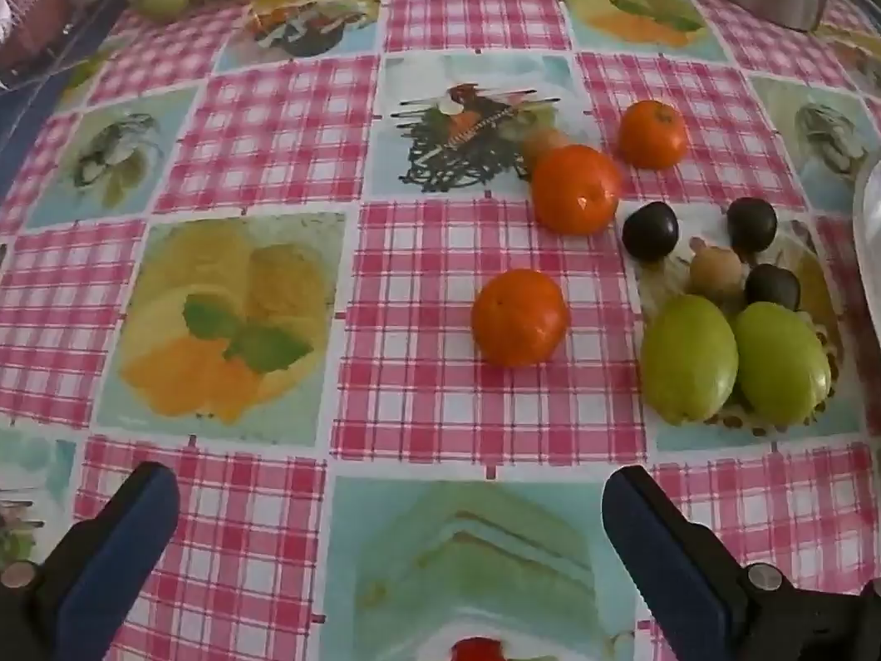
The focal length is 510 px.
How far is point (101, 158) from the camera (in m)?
0.30
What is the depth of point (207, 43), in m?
0.34
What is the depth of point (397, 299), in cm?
21.7
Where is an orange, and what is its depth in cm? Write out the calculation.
Pixel: (518, 318)
Edges: (471, 317), (568, 317)
Apparent size = 568 - 471 = 97 px
Real size ~ 3.6 cm
Depth = focal length * real size / apparent size = 510 * 3.6 / 97 = 18.9 cm
